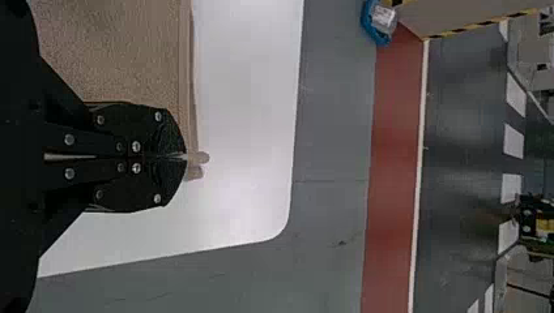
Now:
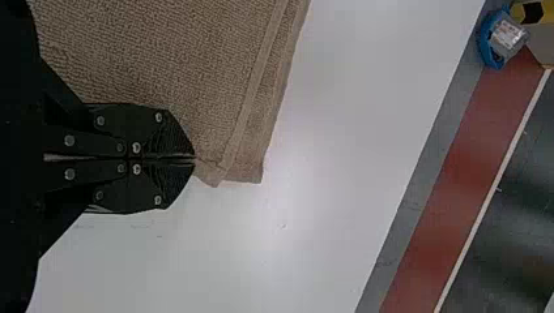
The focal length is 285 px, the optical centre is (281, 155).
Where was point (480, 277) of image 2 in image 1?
[438, 229]
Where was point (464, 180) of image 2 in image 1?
[394, 145]
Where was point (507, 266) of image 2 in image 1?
[456, 213]
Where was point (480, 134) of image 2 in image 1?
[393, 103]
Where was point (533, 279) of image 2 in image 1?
[481, 219]
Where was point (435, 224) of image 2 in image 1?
[383, 190]
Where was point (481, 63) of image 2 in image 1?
[373, 41]
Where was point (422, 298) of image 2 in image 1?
[396, 262]
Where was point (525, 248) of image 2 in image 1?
[465, 193]
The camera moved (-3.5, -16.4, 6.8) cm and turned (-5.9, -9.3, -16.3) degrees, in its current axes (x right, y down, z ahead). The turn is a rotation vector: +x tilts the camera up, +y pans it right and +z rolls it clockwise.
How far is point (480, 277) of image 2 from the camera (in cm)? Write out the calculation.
Same point in image 1: (438, 229)
Lens distortion: small
With the camera's turn undone = (438, 229) rotated by (5.9, 9.3, 16.3) degrees = (472, 255)
Shift in y = 255 - 277 = -22 px
Pixels from centre = 255 - 155 = 100 px
Depth = (focal length * move down - pixels from centre * move ahead) / shift = (285 * (-16.4) - 100 * 6.8) / (-22) = (-4674 - 680) / (-22) = -5354 / (-22) = 243.4 cm
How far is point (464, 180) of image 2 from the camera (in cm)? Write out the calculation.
Same point in image 1: (394, 145)
Lens distortion: small
With the camera's turn undone = (394, 145) rotated by (5.9, 9.3, 16.3) degrees = (454, 156)
Shift in y = 156 - 180 = -24 px
Pixels from centre = 156 - 155 = 1 px
Depth = (focal length * move down - pixels from centre * move ahead) / shift = (285 * (-16.4) - 1 * 6.8) / (-24) = (-4674 - 6.8) / (-24) = -4680.8 / (-24) = 195.0 cm
